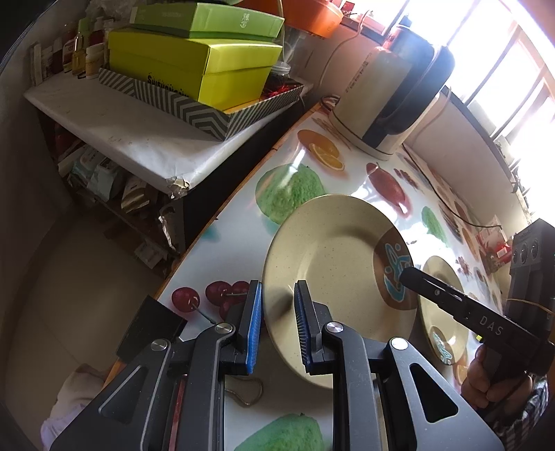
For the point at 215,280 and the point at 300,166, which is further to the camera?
the point at 300,166

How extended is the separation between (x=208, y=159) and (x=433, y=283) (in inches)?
9.26

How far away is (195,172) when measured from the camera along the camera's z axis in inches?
7.26

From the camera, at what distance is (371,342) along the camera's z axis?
0.232 feet

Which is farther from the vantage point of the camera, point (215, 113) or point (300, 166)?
point (300, 166)

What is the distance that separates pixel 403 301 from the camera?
0.15m

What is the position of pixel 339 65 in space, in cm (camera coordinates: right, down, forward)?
(15.5, -41.0, 38.6)

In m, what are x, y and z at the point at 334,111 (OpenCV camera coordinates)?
(0.106, -0.219, 0.330)

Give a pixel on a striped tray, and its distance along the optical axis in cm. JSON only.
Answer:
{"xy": [196, 117], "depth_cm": 20.3}

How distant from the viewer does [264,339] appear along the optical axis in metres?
0.13

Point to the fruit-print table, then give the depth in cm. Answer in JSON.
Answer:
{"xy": [364, 163], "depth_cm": 29.8}

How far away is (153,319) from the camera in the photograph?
0.369 feet

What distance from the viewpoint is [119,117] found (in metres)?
0.19

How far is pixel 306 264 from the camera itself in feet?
0.47

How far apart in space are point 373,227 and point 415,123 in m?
0.25

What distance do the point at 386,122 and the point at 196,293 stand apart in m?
0.30

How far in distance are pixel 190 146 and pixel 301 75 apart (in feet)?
1.44

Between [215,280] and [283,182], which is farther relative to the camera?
[283,182]

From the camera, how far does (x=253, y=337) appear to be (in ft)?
0.25
